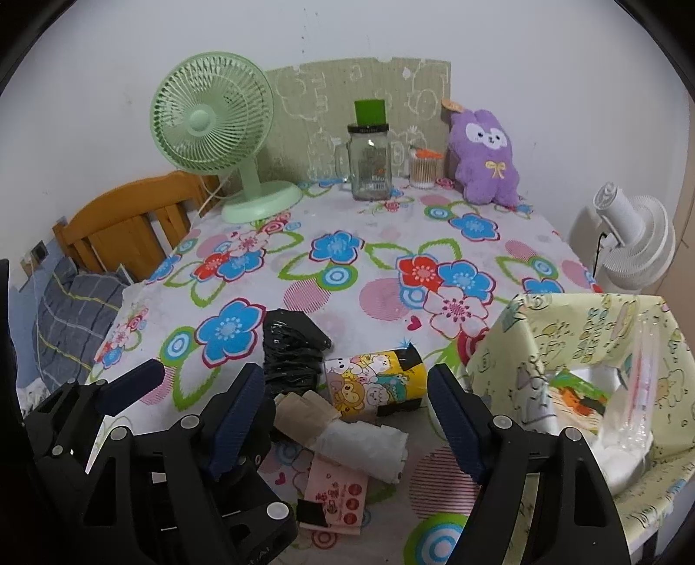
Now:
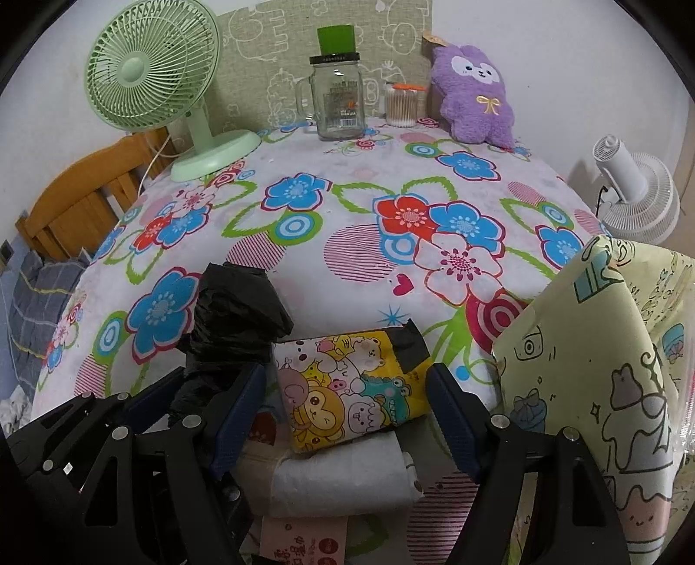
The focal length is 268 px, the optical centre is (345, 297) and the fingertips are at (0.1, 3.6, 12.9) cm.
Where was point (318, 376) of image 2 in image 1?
[350, 376]
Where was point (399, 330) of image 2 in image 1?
[405, 351]
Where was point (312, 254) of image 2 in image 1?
[350, 299]
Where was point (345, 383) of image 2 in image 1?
[366, 378]
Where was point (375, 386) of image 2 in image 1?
[384, 378]
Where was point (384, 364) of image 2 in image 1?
[391, 368]
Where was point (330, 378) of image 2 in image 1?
[357, 377]
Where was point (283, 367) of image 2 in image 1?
[330, 372]
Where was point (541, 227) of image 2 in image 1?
[527, 280]
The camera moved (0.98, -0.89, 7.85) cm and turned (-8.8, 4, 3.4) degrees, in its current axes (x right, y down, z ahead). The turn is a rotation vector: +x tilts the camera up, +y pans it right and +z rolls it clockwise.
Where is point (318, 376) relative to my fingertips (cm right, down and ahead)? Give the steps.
Match in image 1: (350, 376)
Lens distortion: small
With the camera's turn undone = (350, 376) rotated by (8.8, -4, -3.4) degrees = (335, 333)
Disparity in y = 333 - 376 = -43 px
Pixels from centre = 333 - 297 = 36 px
Depth = (focal length * move down - pixels from centre * move ahead) / disparity = (268 * (-0.89) - 36 * 7.85) / (-43) = (-238.52 - 282.6) / (-43) = -521.12 / (-43) = 12.1 cm
Right of the camera ~ -1.3 cm
Down from the camera ~ 3.7 cm
Offset = (right, down, depth) - fingertips = (-1.3, 3.7, 12.1) - (0.1, 3.6, 12.9) = (-1.4, 0.1, -0.8) cm
Between the fingers? yes
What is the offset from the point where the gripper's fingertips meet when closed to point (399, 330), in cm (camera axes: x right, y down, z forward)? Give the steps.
Match in image 1: (405, 351)
Lens distortion: too large to triangulate
Depth by eye ~ 13.3 cm
Right of the camera = (x - centre x) * depth / focal length = (399 - 345) * 13.3 / 268 = 2.7 cm
Down from the camera = (y - centre y) * depth / focal length = (330 - 297) * 13.3 / 268 = 1.6 cm
Offset = (right, down, depth) - fingertips = (2.7, 1.6, 13.3) - (0.1, 3.6, 12.9) = (2.6, -2.0, 0.4) cm
Between the fingers? no
